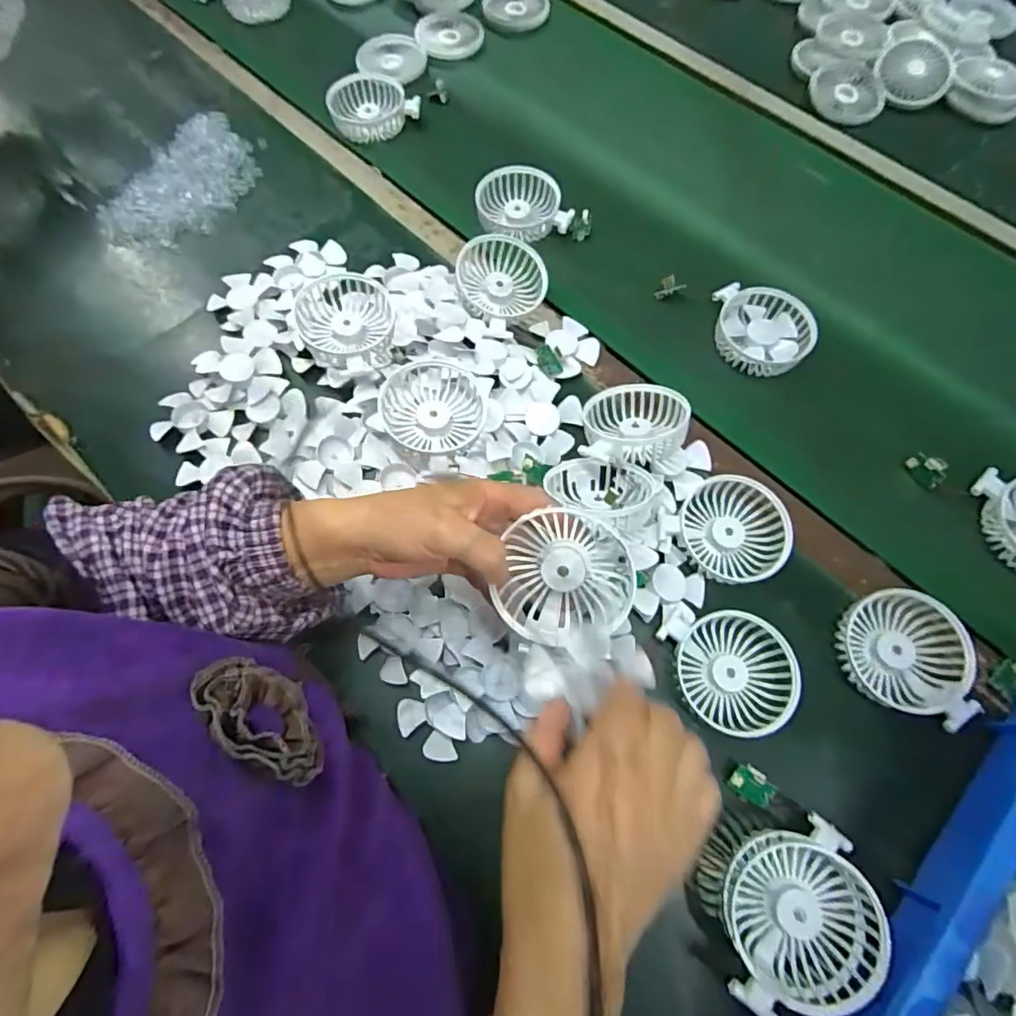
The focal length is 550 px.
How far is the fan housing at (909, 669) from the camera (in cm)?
41.6
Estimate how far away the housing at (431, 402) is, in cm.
48.2
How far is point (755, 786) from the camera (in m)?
0.394
